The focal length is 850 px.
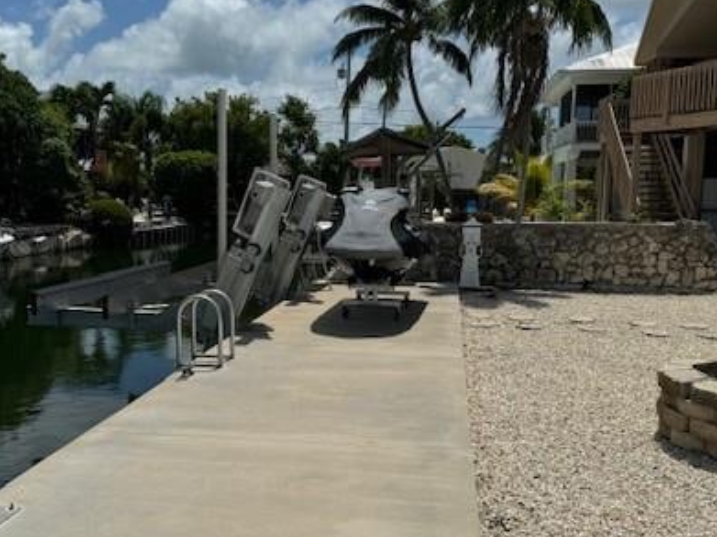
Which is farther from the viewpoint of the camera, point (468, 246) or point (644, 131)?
point (644, 131)

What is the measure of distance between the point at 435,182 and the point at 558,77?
551 inches

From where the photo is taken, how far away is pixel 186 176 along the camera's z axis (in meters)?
37.6

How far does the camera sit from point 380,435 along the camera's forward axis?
6261 millimetres

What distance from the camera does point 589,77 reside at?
3534cm

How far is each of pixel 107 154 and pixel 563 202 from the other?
28905mm

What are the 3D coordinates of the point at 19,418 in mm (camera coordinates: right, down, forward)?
(-3870, 1715, 9369)

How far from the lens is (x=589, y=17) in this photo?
18.8 meters

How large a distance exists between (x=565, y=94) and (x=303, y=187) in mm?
27471

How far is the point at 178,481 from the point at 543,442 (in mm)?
2779

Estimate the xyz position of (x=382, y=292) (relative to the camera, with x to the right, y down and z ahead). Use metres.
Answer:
(0.34, 0.36, 12.62)

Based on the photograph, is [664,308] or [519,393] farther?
[664,308]

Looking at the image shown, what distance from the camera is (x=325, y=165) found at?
45.9 m

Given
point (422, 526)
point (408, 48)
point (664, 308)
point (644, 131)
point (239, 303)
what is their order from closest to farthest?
point (422, 526)
point (239, 303)
point (664, 308)
point (644, 131)
point (408, 48)

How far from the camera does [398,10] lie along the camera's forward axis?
2537 centimetres

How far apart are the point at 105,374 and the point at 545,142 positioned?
41.8 metres

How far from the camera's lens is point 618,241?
16120 mm

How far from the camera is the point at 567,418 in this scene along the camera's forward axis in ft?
23.2

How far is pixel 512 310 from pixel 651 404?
584cm

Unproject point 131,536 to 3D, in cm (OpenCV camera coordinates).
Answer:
(-118, 140, 431)

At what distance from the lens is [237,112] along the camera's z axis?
3963cm

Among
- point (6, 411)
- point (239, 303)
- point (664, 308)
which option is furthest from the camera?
point (664, 308)

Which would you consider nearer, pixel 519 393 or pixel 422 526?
pixel 422 526
